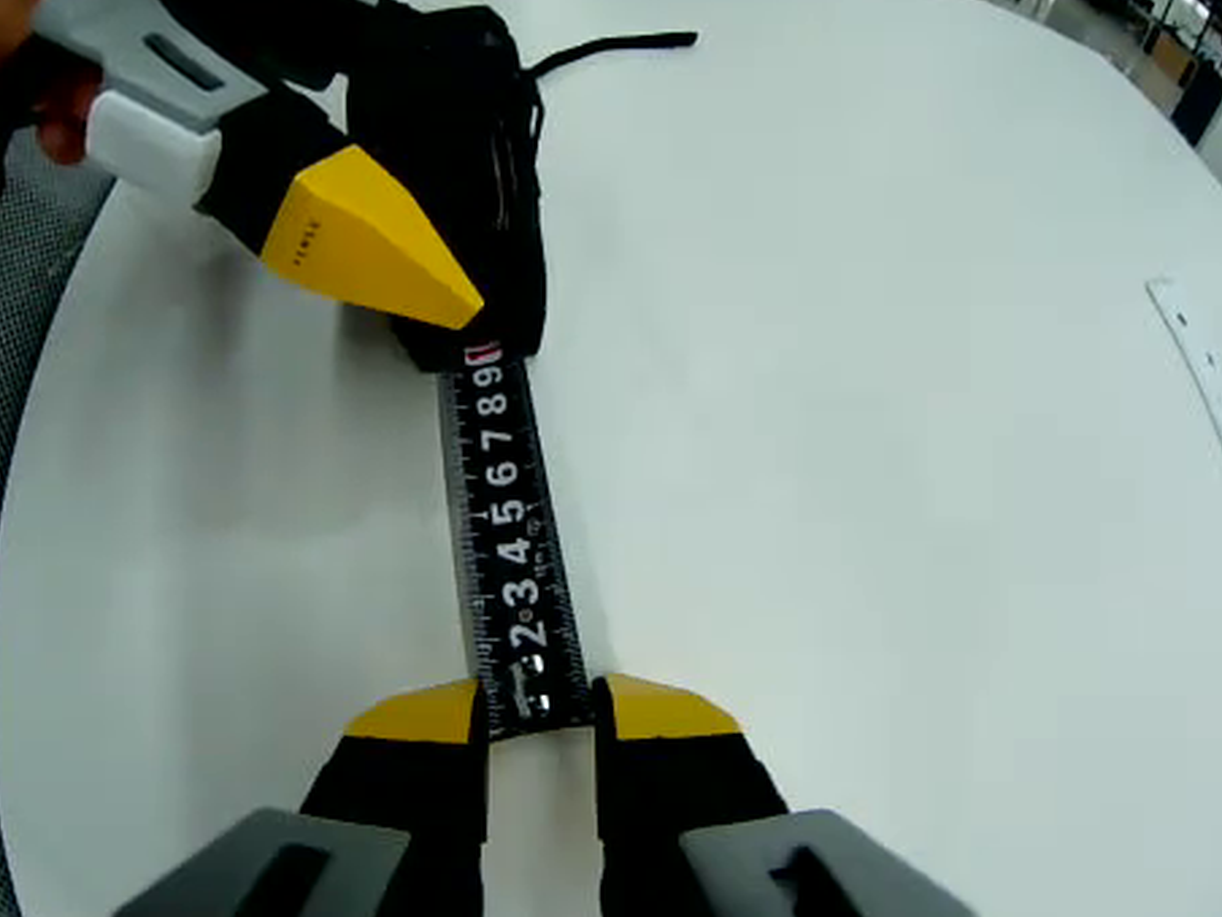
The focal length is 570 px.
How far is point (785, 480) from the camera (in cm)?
14.6
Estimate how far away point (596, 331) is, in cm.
17.1
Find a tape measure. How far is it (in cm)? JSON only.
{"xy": [517, 607], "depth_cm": 11.7}
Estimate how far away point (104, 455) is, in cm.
15.8
